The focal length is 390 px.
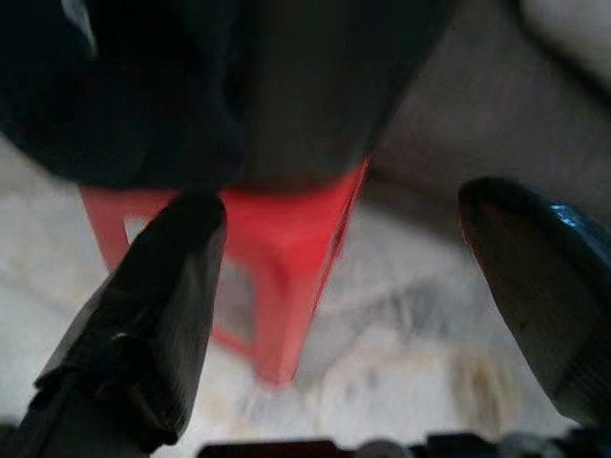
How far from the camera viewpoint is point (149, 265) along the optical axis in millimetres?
66

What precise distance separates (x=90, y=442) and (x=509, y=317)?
0.083 meters

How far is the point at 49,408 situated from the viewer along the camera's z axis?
5.3 cm

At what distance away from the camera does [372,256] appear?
0.842m

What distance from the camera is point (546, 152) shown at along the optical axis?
52.8 centimetres

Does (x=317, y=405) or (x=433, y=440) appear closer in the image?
(x=433, y=440)

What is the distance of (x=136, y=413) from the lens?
6.3cm

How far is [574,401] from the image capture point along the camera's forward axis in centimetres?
6.7

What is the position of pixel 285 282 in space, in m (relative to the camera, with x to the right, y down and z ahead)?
(-0.019, 0.052, 0.361)

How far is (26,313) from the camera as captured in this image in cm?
66.2

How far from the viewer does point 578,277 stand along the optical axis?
6.3cm

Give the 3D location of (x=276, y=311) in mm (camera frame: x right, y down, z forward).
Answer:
(-33, 91, 419)

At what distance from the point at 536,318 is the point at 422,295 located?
2.553 ft

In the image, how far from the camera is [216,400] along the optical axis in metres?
0.645

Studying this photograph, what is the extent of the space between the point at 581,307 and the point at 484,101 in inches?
20.93

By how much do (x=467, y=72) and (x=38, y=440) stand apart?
587 mm

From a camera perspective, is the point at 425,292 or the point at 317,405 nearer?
the point at 317,405

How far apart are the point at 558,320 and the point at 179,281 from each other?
6.6cm

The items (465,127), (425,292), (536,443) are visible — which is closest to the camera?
(536,443)

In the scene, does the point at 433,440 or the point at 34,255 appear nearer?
the point at 433,440

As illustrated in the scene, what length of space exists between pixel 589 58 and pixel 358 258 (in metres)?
0.507

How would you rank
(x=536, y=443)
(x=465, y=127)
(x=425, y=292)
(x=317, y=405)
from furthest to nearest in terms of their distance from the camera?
(x=425, y=292)
(x=317, y=405)
(x=465, y=127)
(x=536, y=443)

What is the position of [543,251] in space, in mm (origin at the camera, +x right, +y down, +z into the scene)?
(43, 4, 70)
